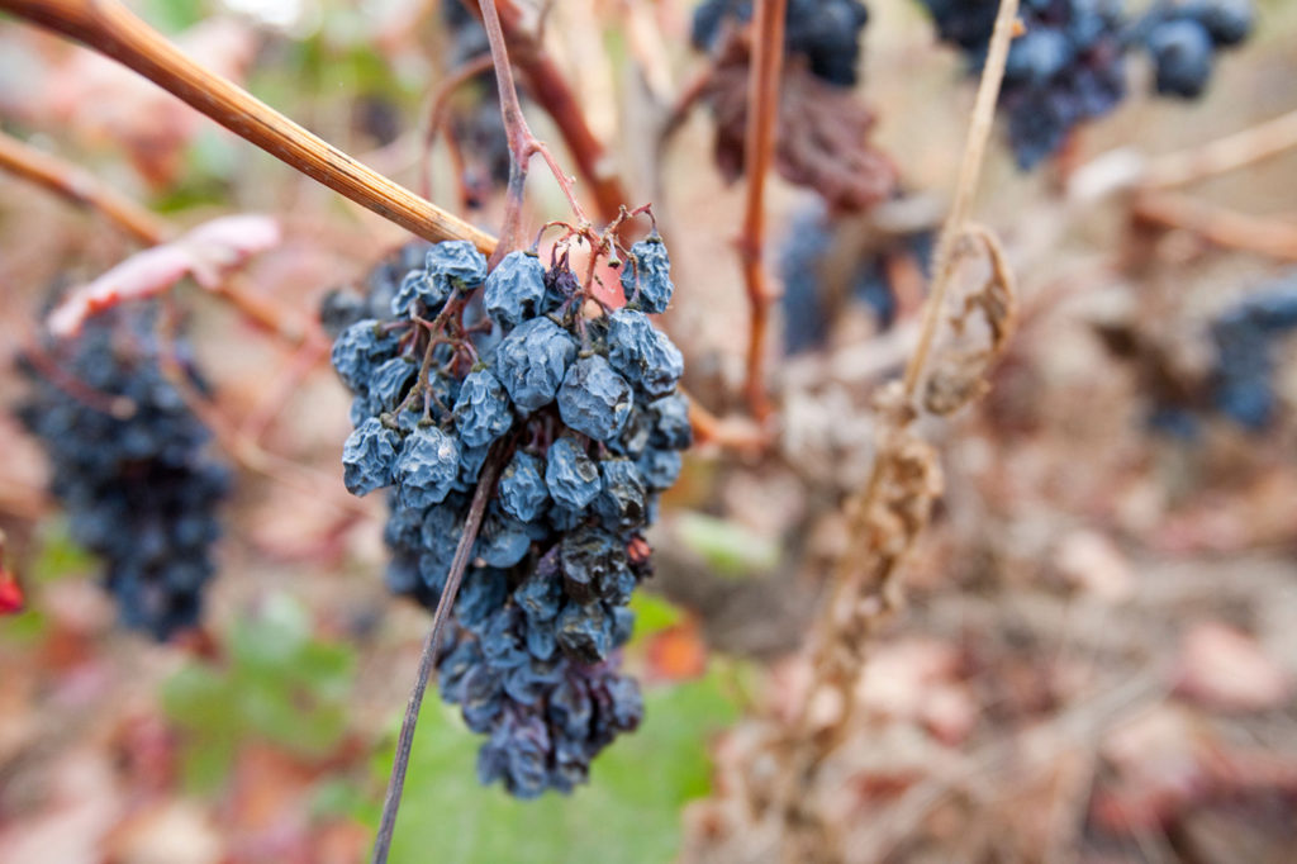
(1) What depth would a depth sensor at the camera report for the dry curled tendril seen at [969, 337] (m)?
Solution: The depth is 0.247 m.
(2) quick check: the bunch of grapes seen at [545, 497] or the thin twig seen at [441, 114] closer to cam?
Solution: That would be the bunch of grapes.
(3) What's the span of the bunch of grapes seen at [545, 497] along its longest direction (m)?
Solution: About 0.108 m, I think.
